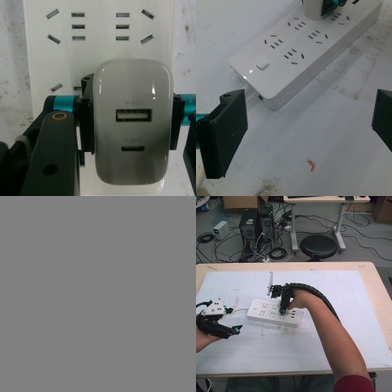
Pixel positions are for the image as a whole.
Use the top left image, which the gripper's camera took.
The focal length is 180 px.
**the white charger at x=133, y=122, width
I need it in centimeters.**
Best guess: 3.5 centimeters.

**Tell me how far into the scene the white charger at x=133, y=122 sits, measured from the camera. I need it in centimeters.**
Somewhere near 8.2 centimeters.

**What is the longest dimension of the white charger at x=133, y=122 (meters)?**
It comes to about 0.060 meters.

